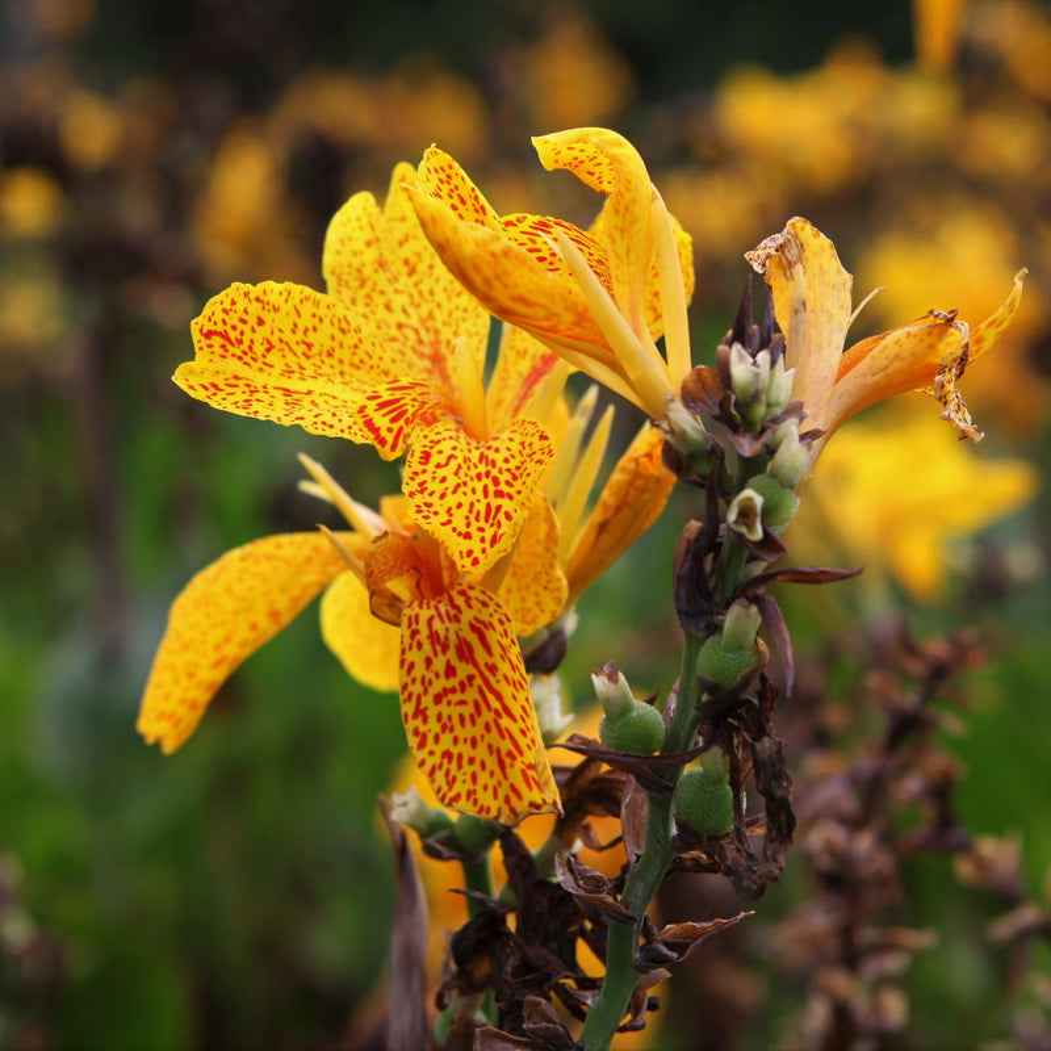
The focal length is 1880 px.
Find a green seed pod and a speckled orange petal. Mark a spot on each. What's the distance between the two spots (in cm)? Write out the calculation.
Green seed pod: pixel (704, 803), depth ≈ 35.7 cm
Speckled orange petal: pixel (472, 706), depth ≈ 37.7 cm
Difference across the image ≈ 4.8 cm
Depth difference = 37.7 - 35.7 = 2.0 cm
Distance = sqrt(difference across the image^2 + depth difference^2) = sqrt(4.8^2 + 2.0^2) = 5.2 cm
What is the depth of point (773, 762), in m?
0.355
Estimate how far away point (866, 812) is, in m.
0.493
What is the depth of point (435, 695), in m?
0.380
